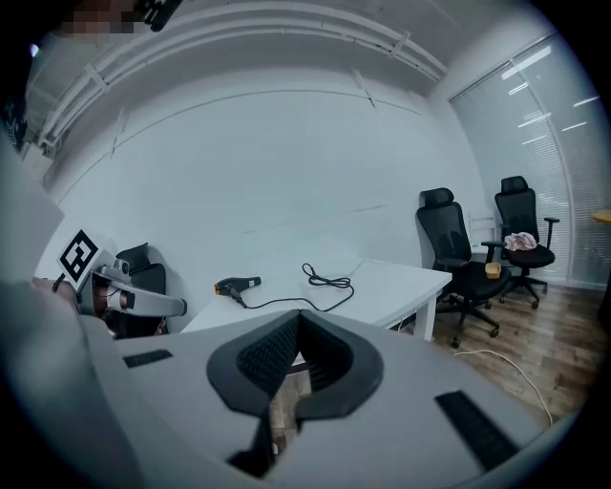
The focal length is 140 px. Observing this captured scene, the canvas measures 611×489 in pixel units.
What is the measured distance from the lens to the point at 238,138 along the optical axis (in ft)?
2.59

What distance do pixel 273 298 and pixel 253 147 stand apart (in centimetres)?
90.2

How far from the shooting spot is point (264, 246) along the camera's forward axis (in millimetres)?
833

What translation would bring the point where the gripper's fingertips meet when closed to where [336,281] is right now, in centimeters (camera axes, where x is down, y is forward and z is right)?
(8.8, 38.0, 11.7)

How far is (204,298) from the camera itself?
75.8 centimetres

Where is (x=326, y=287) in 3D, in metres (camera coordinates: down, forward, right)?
(0.172, 0.511, 0.081)

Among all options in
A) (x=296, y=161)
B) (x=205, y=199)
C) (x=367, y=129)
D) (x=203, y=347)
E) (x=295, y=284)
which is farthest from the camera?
(x=367, y=129)

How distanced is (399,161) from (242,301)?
59.58 inches

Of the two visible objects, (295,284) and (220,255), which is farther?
(220,255)

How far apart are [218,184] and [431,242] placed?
5.379ft

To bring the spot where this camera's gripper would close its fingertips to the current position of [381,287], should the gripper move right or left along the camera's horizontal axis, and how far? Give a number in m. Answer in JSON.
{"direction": "right", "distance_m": 0.262}

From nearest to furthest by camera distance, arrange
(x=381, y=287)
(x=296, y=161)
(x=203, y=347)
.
(x=203, y=347) → (x=381, y=287) → (x=296, y=161)

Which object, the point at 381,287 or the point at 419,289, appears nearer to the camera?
the point at 419,289

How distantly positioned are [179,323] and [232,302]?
2.023ft

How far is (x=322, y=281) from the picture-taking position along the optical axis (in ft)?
1.64

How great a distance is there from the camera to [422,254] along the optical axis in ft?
3.54

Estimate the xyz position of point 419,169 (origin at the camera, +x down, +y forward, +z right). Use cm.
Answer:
(-68.9, 108.9, 110.4)

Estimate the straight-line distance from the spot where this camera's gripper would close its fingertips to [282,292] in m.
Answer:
0.53

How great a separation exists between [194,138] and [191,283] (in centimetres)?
98.3

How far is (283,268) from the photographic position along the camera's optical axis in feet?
2.80

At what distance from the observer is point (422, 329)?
0.40 metres

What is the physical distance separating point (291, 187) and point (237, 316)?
2.441 feet

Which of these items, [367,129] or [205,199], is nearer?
[205,199]

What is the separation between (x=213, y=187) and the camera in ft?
2.52

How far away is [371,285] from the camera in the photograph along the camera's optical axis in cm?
47.8

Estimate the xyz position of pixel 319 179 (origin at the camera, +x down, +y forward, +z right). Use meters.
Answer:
(-0.405, 0.896, 0.094)

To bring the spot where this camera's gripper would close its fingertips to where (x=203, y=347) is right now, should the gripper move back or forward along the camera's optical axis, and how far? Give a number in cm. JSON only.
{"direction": "back", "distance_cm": 5.8}
